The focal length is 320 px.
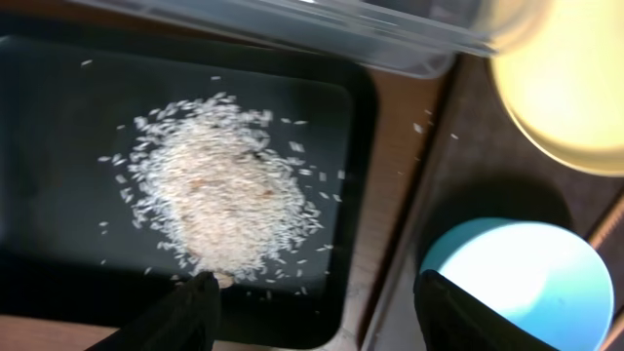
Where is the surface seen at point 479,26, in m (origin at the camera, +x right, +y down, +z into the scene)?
(0.109, -0.099, 0.209)

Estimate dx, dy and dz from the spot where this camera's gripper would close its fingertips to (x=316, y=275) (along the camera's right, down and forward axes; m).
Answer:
(0.002, 0.042, 0.147)

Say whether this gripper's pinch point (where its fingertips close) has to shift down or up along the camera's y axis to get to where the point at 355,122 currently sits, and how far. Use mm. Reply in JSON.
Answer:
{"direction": "up", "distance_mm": 71}

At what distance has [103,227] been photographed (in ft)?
0.765

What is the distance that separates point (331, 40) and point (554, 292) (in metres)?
0.238

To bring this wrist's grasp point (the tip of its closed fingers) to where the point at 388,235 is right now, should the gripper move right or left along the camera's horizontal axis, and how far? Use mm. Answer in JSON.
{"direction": "right", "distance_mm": 57}

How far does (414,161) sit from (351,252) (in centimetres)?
8.0

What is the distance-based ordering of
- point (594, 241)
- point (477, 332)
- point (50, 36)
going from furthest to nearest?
point (594, 241)
point (50, 36)
point (477, 332)

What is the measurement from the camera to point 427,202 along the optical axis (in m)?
0.232

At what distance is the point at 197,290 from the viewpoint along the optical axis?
86 mm

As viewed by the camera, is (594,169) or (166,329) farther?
(594,169)

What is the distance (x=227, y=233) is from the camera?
0.231 meters

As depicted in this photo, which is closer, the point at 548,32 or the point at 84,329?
the point at 548,32

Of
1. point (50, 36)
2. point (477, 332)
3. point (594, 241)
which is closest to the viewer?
point (477, 332)

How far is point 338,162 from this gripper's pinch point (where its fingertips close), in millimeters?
139

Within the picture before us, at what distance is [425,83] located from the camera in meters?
0.219

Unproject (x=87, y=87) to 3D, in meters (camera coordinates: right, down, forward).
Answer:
(-0.156, -0.061, 0.215)

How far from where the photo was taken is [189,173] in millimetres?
223

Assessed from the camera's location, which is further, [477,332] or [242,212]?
[242,212]

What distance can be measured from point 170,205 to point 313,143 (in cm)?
11.3

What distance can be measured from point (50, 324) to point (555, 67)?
42.5cm

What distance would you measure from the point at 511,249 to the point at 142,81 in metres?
0.288

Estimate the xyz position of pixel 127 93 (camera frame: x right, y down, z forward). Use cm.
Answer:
(-12.9, -5.7, 21.6)

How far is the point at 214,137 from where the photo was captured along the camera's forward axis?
0.723ft

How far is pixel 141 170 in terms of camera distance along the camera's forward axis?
0.738 feet

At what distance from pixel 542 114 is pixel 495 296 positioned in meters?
0.139

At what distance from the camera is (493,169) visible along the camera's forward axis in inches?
8.99
